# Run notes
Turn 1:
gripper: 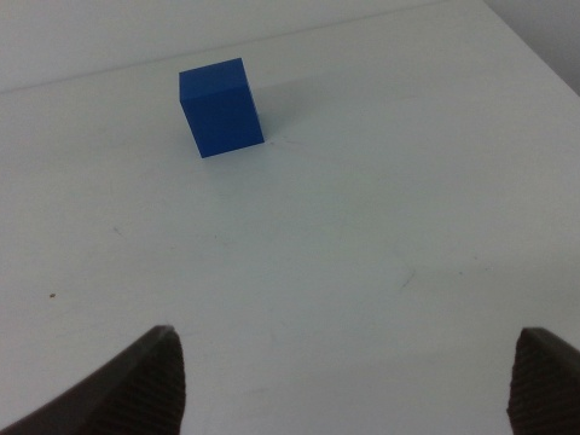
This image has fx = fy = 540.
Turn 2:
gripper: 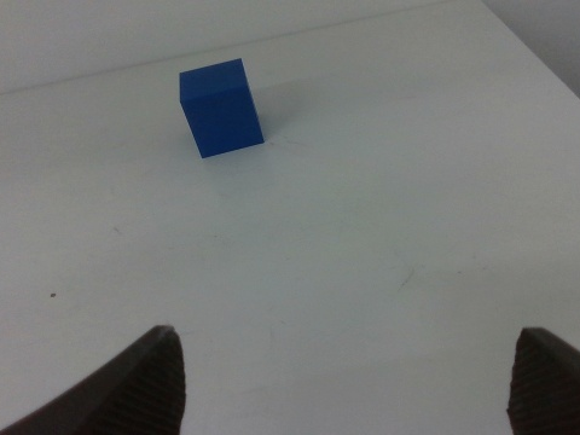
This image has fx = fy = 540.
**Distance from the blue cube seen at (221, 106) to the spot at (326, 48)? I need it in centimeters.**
roughly 19.3 centimeters

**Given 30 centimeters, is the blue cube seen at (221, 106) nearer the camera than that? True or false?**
False.

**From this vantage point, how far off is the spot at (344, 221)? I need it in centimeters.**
Somewhere near 34.2 centimeters.

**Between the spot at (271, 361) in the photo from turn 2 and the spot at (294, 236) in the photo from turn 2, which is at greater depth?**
The spot at (294, 236) in the photo from turn 2 is further away.

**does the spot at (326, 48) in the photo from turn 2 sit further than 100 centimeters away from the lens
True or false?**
False.

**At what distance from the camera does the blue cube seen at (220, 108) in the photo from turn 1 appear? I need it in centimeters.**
About 41.3 centimeters.

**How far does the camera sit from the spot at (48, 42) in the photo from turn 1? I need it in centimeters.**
Roughly 59.6 centimeters.

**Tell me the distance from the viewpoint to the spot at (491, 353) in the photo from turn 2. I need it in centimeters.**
Approximately 24.8 centimeters.

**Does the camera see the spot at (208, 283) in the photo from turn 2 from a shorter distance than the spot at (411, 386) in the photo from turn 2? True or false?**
False.

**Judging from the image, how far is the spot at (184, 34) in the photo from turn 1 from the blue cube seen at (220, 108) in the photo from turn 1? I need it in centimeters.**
I get 22.8 centimeters.

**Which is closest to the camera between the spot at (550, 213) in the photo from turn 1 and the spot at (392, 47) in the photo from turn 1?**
The spot at (550, 213) in the photo from turn 1 is nearer.

